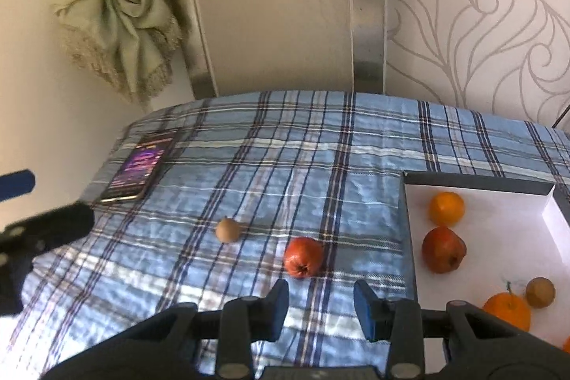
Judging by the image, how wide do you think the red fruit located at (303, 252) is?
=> 0.030 metres
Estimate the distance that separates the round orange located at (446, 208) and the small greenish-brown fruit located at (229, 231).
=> 0.194 metres
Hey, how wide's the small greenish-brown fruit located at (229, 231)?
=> 0.023 metres
